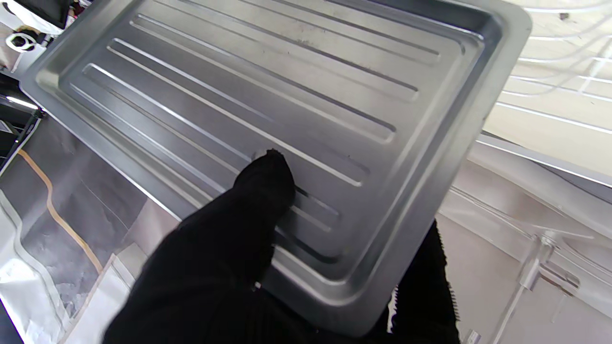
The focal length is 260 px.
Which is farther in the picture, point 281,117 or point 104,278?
point 104,278

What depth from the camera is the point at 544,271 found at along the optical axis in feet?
1.356

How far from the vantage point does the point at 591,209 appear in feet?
1.378

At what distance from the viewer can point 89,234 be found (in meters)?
0.754

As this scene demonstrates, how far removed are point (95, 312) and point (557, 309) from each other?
100.2 centimetres

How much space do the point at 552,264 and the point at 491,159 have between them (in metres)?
0.191

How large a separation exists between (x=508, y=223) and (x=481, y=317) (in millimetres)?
160

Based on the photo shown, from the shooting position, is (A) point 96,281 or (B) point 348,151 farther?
(A) point 96,281

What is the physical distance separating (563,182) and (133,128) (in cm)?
60.2

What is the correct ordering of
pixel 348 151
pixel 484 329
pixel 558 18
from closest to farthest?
pixel 348 151 → pixel 558 18 → pixel 484 329

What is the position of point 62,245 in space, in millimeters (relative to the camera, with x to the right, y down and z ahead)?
(-700, 206, 779)

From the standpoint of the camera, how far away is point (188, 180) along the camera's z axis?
4.94 inches

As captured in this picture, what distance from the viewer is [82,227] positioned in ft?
2.518

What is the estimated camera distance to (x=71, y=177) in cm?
82.2

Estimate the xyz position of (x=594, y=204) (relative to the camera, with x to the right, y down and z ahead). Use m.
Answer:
(0.494, 0.044, 0.419)

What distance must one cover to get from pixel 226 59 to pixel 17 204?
3.928 feet

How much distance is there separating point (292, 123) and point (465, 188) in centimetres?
46.7

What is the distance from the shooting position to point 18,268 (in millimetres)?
829

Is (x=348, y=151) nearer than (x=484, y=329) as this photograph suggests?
Yes

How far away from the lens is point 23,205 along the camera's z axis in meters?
0.882

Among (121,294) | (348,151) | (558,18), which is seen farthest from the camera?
(121,294)

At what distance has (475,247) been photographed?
44.4 cm

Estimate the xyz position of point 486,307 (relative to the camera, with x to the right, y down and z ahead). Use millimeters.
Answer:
(311, 210, 417)
